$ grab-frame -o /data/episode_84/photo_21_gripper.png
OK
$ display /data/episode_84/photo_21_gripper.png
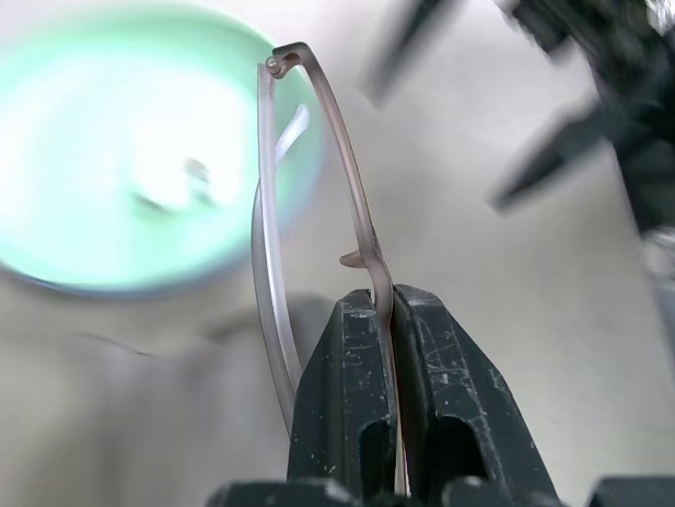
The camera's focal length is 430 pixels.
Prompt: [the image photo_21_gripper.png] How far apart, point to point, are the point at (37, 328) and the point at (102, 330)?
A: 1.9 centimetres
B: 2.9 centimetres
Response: B

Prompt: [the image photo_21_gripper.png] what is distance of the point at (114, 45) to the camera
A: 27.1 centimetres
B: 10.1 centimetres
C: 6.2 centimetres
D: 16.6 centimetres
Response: A

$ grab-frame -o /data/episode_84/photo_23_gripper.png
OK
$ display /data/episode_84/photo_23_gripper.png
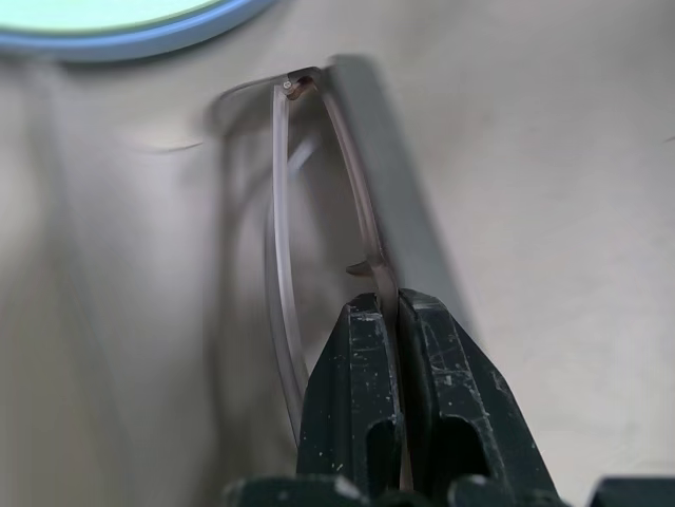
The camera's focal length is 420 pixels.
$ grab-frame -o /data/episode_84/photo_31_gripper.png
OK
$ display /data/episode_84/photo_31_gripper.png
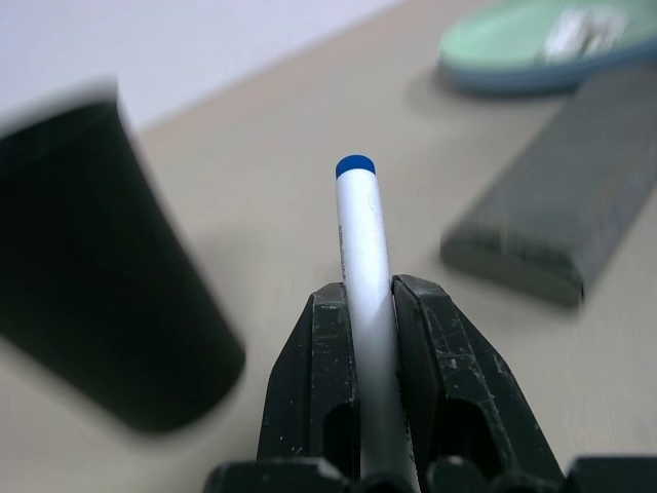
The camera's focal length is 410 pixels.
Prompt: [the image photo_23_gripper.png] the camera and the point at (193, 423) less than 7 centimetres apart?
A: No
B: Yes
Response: A

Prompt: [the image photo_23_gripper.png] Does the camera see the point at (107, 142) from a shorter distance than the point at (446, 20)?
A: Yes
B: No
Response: A

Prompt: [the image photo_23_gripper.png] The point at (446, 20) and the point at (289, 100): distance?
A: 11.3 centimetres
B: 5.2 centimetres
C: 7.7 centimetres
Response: C

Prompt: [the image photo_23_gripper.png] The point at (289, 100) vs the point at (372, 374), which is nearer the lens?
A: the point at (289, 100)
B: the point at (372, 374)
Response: B

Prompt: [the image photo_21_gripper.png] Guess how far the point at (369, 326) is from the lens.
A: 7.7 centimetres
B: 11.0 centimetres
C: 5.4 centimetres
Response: A

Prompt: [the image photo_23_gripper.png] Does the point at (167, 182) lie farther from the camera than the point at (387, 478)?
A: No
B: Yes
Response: B

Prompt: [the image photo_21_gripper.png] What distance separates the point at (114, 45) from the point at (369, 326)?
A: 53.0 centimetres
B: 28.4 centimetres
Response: B

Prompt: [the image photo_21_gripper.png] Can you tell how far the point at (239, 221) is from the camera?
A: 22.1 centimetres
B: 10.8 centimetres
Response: A

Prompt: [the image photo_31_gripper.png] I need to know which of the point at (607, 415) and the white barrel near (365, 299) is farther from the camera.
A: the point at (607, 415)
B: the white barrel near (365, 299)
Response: A

